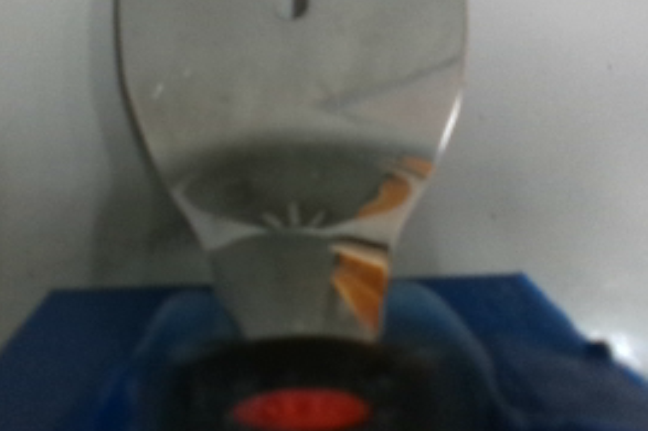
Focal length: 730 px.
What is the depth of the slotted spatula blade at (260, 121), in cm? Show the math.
Physical span ≈ 3.7 cm
Opposite edges: (136, 121), (456, 121)
Apparent span = 456 − 136 = 320 px
Depth = focal length × physical span ÷ apparent span = 730 × 3.7 ÷ 320 = 8.4 cm
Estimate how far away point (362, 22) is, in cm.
8.7
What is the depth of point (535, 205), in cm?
8.6
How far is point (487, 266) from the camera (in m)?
0.086
